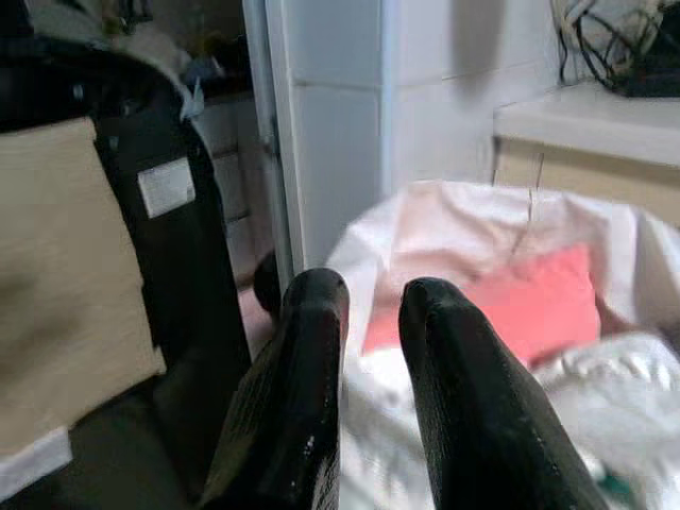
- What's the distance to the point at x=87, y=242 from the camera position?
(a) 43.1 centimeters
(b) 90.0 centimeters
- (a) 43.1 centimeters
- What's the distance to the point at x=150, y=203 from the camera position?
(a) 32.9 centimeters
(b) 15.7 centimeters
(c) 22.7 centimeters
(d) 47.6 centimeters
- (d) 47.6 centimeters
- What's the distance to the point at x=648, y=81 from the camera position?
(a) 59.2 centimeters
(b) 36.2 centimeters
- (a) 59.2 centimeters
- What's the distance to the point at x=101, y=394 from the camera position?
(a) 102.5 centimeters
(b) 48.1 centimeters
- (b) 48.1 centimeters
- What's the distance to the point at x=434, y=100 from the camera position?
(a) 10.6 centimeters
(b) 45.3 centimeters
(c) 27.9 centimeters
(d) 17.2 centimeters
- (b) 45.3 centimeters
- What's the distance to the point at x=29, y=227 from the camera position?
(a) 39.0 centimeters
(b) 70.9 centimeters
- (a) 39.0 centimeters
